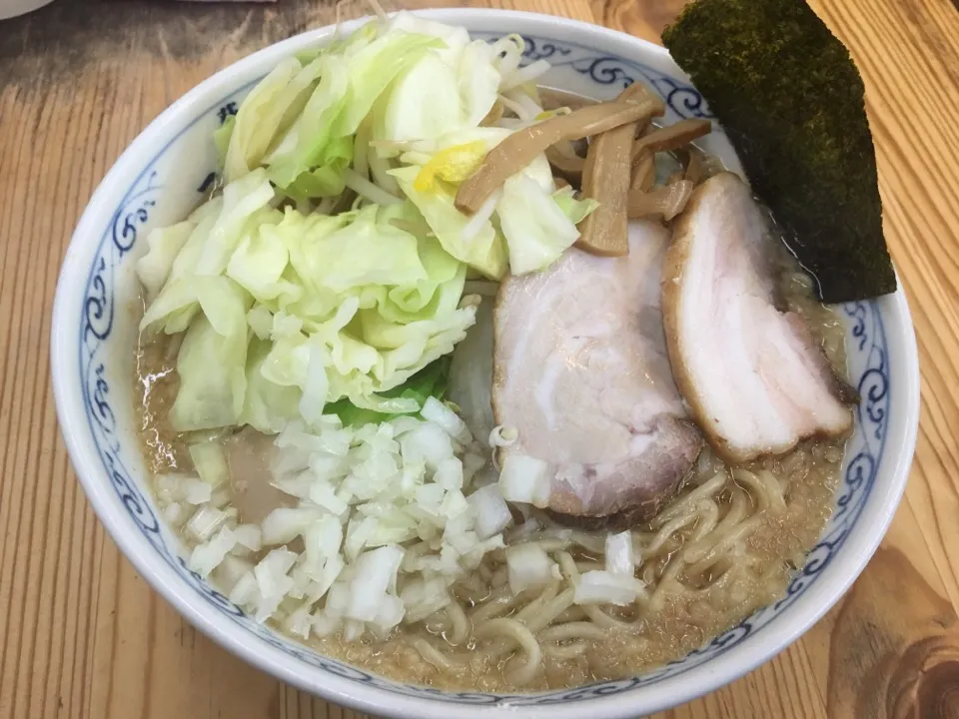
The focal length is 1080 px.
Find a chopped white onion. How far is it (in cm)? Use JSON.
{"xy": [607, 588], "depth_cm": 24.9}
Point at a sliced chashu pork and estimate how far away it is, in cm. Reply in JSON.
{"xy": [594, 380], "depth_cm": 26.3}
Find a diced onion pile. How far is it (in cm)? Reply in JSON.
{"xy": [348, 523], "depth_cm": 25.3}
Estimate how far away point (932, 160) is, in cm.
33.0
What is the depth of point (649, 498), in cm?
25.4
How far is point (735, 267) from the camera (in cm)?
27.8
